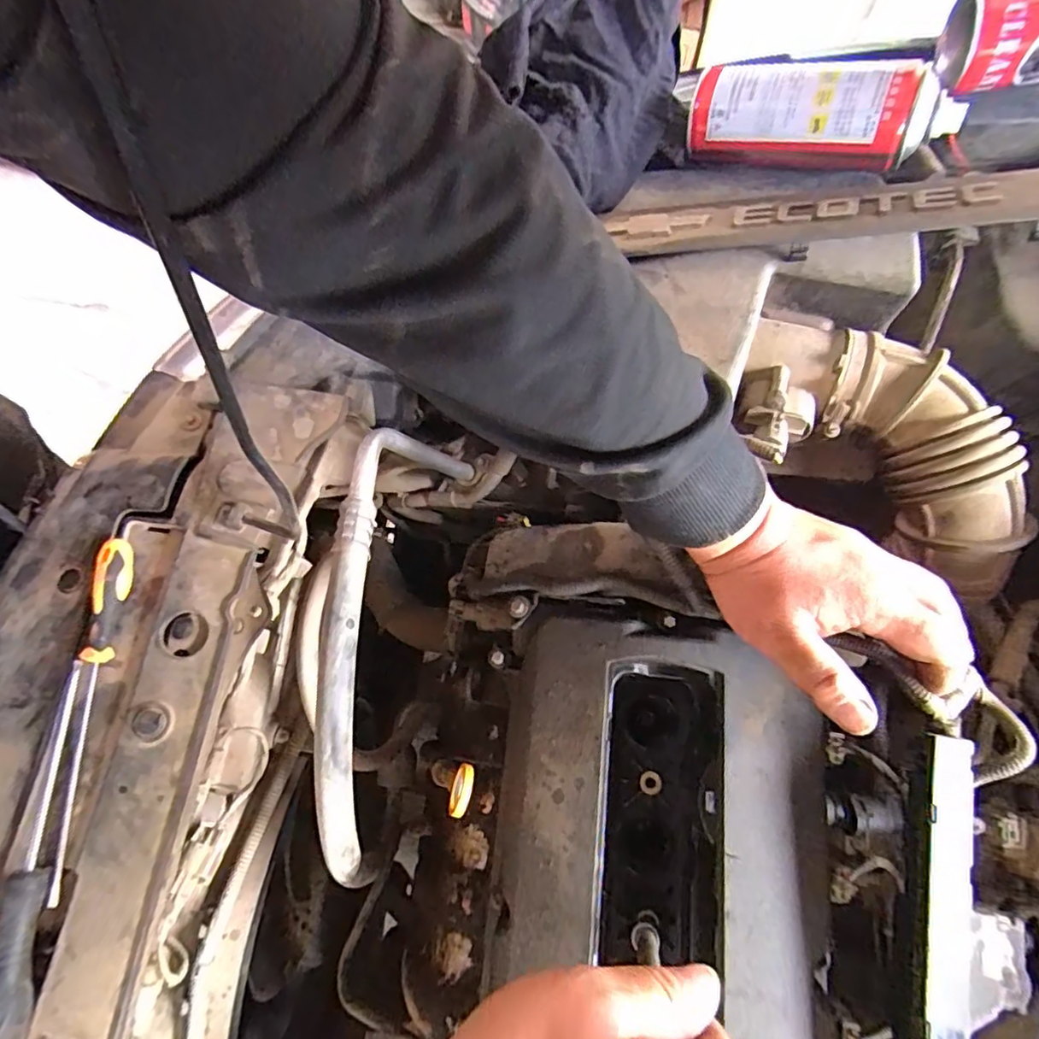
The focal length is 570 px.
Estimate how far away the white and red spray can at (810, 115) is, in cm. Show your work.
Edges: (689, 115), (966, 115)
Actual size across the view ≈ 21.0 cm
Apparent size = 966 - 689 = 277 px
Depth = focal length × actual size / apparent size = 570 × 21.0 / 277 = 43.2 cm
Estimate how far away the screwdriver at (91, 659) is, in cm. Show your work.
Edges: (119, 537), (59, 904)
Actual size across the view ≈ 24.7 cm
Apparent size = √((119 - 59)² + (904 - 537)²) = 372 px
Depth = focal length × actual size / apparent size = 570 × 24.7 / 372 = 37.8 cm
